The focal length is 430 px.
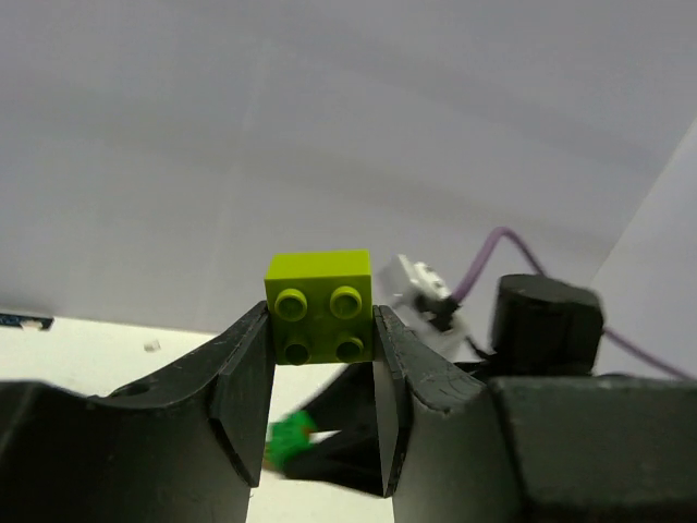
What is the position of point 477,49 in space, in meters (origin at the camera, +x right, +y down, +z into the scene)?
(0.211, -0.333, 0.653)

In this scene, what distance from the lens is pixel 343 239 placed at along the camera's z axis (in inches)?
29.88

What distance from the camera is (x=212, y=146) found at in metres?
0.627

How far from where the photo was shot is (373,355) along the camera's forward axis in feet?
0.442

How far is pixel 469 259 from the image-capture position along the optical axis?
33.67 inches

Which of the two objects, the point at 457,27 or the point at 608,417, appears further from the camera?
the point at 457,27

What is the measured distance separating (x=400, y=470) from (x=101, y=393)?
627 mm

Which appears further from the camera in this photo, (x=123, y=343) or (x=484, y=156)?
(x=484, y=156)

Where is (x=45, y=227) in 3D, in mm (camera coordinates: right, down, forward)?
(-434, -57, 621)

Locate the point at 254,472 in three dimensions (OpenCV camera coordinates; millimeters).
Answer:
(-23, 54, 112)

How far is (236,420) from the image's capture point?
9.5cm

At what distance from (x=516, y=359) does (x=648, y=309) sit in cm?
74.5

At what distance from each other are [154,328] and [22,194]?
0.939ft

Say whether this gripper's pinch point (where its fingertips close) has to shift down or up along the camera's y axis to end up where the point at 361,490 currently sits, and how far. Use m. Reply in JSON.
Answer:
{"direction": "down", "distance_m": 0.145}

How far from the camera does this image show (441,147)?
720 mm

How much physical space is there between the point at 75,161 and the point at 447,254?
0.638m

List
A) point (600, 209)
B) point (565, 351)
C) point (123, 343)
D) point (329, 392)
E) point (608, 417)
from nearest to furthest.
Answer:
point (608, 417), point (565, 351), point (329, 392), point (123, 343), point (600, 209)

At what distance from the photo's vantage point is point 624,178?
0.853m

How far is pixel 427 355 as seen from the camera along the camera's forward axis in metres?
0.096

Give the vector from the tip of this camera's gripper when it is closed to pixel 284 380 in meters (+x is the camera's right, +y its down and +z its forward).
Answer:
(-0.090, 0.181, 0.587)

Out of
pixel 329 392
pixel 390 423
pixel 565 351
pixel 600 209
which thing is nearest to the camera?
pixel 390 423

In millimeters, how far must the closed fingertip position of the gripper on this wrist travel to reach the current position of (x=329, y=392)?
194

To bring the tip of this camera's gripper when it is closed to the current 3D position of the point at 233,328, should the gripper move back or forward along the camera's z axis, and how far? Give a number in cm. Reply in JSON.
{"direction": "back", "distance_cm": 3.2}

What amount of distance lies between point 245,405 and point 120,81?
595 millimetres

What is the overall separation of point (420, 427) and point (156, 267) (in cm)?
70.6

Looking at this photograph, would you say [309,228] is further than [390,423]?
Yes

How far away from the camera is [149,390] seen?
74 millimetres
